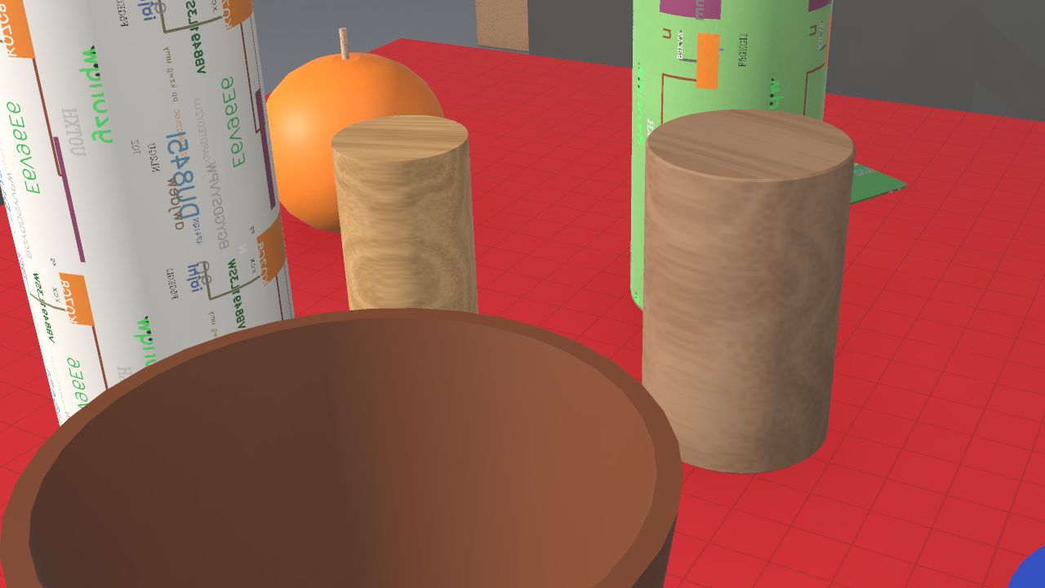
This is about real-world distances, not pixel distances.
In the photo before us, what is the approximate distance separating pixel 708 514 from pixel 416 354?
0.123 metres

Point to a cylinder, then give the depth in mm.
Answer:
[744,282], 264 mm

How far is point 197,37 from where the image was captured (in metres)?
0.214

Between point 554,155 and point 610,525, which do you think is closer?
point 610,525

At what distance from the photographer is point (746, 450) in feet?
0.932

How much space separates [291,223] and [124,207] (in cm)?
21.3

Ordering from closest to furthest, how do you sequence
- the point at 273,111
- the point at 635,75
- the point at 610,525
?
the point at 610,525 → the point at 635,75 → the point at 273,111

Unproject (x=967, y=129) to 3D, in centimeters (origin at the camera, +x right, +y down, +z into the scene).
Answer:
(18.4, -6.8, 49.7)

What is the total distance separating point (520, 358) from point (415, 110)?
23.9 centimetres

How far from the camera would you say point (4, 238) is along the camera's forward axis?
42.8 cm

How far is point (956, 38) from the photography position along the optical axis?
2.159 ft

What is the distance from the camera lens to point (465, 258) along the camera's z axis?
26.1cm

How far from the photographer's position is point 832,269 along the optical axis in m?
0.271

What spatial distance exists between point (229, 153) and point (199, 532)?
3.30 inches

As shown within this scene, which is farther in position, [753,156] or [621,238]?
[621,238]

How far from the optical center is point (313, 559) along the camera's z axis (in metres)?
0.183

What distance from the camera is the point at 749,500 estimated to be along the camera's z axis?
0.279m

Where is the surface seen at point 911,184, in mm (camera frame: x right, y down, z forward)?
(145, -41, 446)
